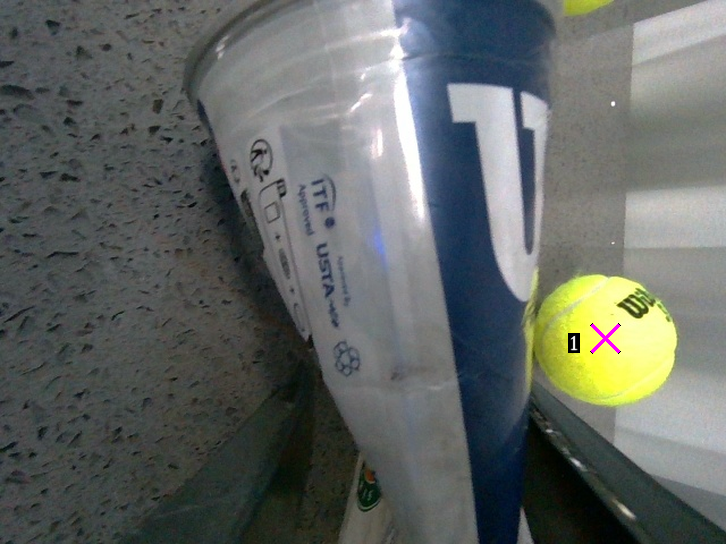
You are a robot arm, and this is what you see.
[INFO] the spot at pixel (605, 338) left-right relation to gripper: Right.
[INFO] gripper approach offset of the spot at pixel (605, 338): 8.8 cm.
